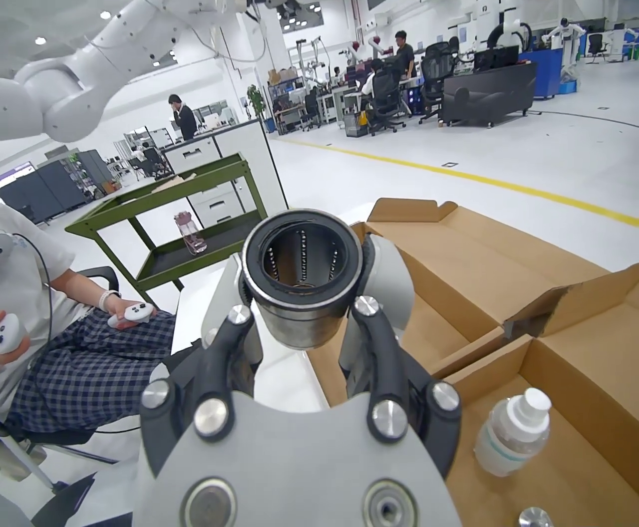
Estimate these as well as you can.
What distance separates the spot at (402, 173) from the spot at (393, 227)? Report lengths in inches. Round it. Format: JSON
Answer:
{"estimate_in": 89}
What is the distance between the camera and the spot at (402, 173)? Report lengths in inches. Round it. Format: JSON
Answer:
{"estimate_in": 96}
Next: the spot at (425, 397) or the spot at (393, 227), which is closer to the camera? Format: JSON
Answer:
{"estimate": "spot at (425, 397)"}
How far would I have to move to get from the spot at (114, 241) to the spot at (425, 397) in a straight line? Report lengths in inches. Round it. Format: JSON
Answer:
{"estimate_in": 150}
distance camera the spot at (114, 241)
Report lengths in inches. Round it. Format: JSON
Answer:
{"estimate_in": 116}
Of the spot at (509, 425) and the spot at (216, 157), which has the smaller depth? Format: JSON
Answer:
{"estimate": "spot at (509, 425)"}
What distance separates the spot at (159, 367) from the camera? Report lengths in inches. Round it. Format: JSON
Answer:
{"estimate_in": 12}
